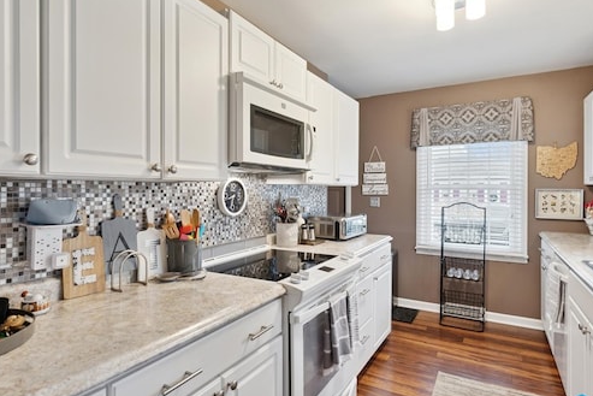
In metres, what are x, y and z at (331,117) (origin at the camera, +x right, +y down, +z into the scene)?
(0.28, -0.65, 2.75)

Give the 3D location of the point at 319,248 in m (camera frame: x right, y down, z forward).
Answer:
(0.17, 0.36, 2.48)

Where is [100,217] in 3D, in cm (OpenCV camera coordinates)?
(-82, 8, 146)

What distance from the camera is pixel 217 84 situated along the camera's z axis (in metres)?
1.58

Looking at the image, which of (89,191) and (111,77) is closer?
(111,77)

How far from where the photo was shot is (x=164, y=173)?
135 cm

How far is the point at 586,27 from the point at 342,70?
179cm

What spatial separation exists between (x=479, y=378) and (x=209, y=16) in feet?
9.25

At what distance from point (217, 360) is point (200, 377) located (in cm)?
7

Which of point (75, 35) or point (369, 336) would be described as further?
point (369, 336)

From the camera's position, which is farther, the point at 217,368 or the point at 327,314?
the point at 327,314

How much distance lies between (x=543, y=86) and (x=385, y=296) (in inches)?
97.2

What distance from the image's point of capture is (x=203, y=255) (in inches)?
77.5

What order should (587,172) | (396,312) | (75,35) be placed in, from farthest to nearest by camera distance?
(396,312), (587,172), (75,35)

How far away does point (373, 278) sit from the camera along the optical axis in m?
2.60

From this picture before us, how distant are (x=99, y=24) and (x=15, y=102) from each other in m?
0.38

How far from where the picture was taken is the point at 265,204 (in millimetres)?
2564

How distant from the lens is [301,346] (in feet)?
5.01

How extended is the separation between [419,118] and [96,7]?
3.26 meters

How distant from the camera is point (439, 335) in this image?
315 cm

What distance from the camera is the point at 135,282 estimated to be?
1.55 metres

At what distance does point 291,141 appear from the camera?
2.07 meters

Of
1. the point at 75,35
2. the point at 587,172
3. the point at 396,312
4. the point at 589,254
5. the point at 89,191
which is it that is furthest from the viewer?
the point at 396,312
